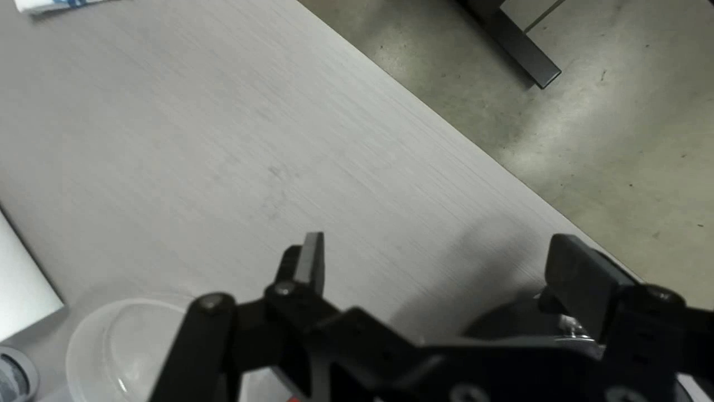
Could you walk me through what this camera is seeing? The camera looks down past a black two-fingered gripper at a pale grey surface that is mostly bare. A clear round container sits near the lower left, and a dark, shiny object is partly hidden behind the gripper on the right. Beyond the edge, a smooth floor and a dark metal leg or foot can be seen.
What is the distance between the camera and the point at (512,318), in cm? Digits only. 49.1
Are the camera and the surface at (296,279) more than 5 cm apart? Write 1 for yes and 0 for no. 1
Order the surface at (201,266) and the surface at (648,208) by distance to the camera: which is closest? surface at (201,266)
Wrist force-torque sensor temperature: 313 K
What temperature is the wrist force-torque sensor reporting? 313 K
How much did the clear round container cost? The photo can't tell me what it cost.
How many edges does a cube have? Twelve edges
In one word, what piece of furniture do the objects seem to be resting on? Table
